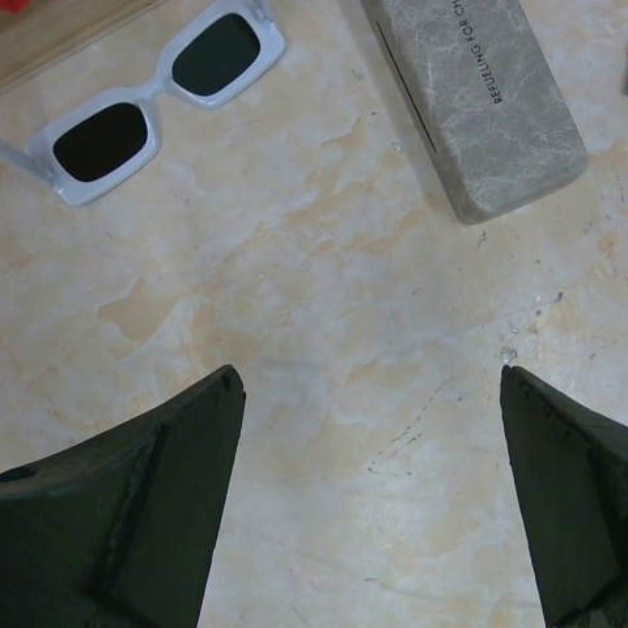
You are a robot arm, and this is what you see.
If I wanted my jaws lined up with the grey case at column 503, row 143, how far would I slide sideways in centimetres? Use a full sentence. -> The left-right offset of the grey case with respect to the end effector is 6.3 cm to the right.
if the hand moves 40 cm straight ahead, does it still fall short of the grey case
Answer yes or no. -> No
